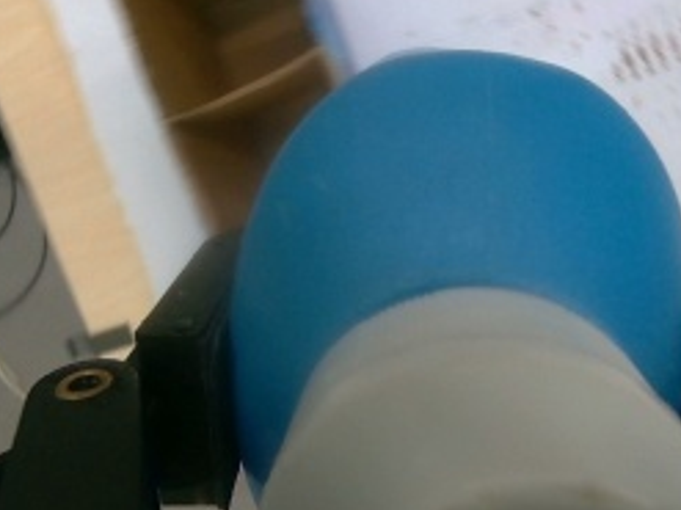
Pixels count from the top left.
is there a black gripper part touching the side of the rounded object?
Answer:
Yes, a black gripper part is up against its left side.
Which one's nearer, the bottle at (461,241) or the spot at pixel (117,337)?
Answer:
The bottle at (461,241) is closest.
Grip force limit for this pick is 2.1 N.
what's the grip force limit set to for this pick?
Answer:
The grip force limit is 2.1 N.
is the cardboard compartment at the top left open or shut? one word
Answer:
Open
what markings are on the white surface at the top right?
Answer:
It has small scattered brownish marks, some of them in short rows.
